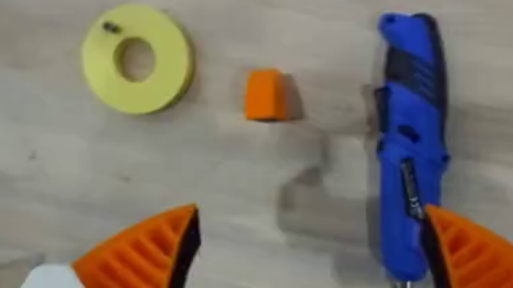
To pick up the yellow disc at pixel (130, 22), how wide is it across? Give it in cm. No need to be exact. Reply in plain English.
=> The yellow disc at pixel (130, 22) measures 9 cm across.
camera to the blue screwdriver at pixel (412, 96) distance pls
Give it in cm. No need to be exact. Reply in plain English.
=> The z-distance from the camera to the blue screwdriver at pixel (412, 96) is 37 cm.
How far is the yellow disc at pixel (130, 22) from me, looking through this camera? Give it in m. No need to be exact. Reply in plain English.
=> The distance from the camera to the yellow disc at pixel (130, 22) is 0.40 m.
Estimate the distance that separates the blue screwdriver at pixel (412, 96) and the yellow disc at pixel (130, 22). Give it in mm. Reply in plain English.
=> The distance from the blue screwdriver at pixel (412, 96) to the yellow disc at pixel (130, 22) is 235 mm.
